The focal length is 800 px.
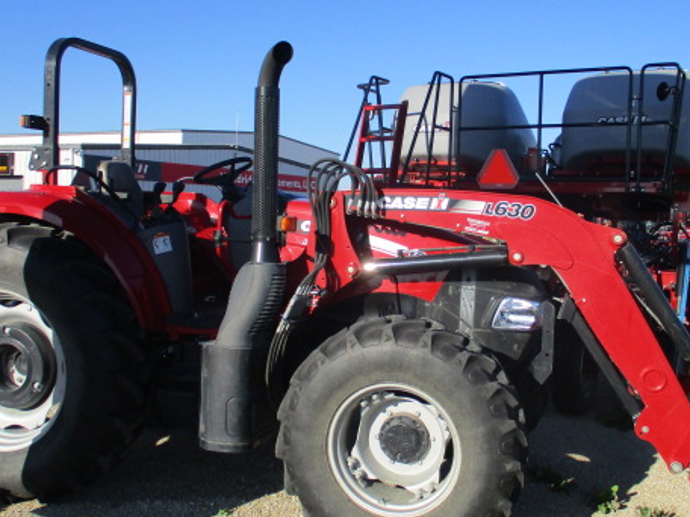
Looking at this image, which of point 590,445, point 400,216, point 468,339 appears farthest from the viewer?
point 590,445

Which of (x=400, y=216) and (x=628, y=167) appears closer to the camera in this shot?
(x=400, y=216)

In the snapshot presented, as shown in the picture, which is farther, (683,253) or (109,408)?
(683,253)

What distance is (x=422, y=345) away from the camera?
330 cm

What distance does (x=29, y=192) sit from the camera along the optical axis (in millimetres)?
4377

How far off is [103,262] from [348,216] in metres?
1.32

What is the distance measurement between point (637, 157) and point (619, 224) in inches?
32.9

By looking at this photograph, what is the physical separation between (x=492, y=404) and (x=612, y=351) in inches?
25.5

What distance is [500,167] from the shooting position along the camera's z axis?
5344 mm

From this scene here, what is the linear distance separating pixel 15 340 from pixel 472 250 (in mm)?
2325

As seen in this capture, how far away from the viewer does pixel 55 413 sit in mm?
4036

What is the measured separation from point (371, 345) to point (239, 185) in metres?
2.26

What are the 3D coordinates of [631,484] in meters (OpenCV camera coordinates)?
(1.61, 1.27, 4.43)

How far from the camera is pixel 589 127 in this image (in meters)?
7.82

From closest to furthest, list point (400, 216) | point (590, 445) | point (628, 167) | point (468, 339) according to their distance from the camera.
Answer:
point (468, 339), point (400, 216), point (590, 445), point (628, 167)

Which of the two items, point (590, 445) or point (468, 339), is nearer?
point (468, 339)

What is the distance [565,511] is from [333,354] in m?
1.54

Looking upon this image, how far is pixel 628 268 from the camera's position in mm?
3498

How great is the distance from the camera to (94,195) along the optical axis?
14.3ft

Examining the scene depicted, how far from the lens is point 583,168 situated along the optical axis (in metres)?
7.97

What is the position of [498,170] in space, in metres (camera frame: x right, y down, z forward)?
(1.03, -0.59, 5.34)

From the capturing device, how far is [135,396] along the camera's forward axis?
12.8 ft

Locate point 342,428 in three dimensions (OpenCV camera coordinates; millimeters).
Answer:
(-9, 735, 3459)
